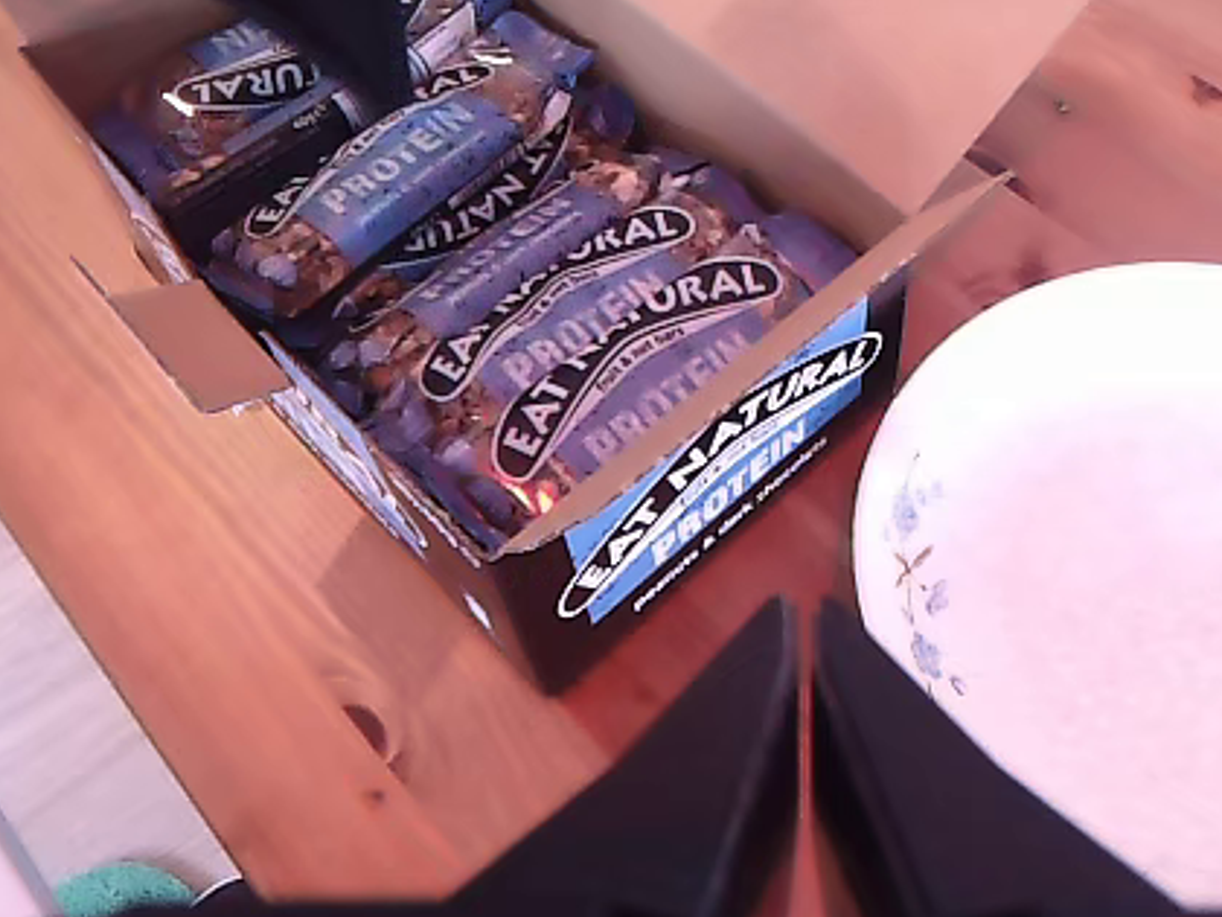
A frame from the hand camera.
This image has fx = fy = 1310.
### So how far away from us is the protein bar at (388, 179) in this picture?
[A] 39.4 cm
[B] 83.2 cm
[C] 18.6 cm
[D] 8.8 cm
[A]

